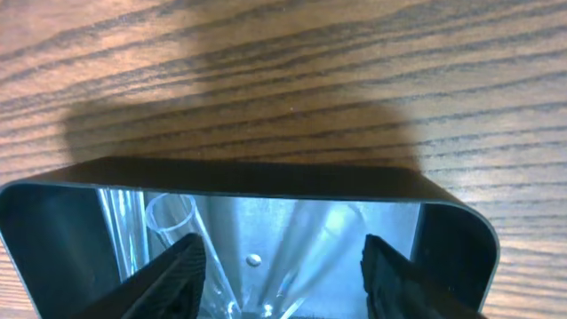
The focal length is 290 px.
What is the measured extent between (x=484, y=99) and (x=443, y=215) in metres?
0.05

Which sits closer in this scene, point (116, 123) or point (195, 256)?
point (195, 256)

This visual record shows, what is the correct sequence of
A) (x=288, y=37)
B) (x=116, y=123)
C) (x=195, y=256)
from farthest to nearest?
(x=116, y=123), (x=288, y=37), (x=195, y=256)

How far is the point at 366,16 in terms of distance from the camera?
11.4cm

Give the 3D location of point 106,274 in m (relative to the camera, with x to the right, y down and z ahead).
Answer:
(-0.099, 0.064, 0.161)

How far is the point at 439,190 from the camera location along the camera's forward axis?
109 millimetres

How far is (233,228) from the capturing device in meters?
0.15

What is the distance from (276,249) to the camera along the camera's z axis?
0.16 meters

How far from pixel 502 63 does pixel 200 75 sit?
0.12 metres

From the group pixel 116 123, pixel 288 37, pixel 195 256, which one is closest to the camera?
pixel 195 256

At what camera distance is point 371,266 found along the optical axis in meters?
0.10

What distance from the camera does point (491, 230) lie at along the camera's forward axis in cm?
9.2

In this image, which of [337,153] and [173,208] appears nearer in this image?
[337,153]

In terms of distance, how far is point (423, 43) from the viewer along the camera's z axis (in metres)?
0.12

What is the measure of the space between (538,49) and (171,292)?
155 mm

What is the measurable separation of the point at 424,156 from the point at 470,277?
51 mm

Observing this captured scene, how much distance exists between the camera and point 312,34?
0.384 feet

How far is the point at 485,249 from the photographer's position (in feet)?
0.32

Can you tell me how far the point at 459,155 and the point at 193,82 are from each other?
0.12 metres

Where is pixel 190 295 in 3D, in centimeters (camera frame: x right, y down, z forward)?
(-3.0, 4.4, 9.2)

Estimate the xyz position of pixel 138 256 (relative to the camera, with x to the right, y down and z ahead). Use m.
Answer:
(-0.083, 0.056, 0.165)

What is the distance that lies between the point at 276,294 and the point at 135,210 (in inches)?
3.63

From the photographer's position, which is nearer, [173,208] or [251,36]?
[251,36]
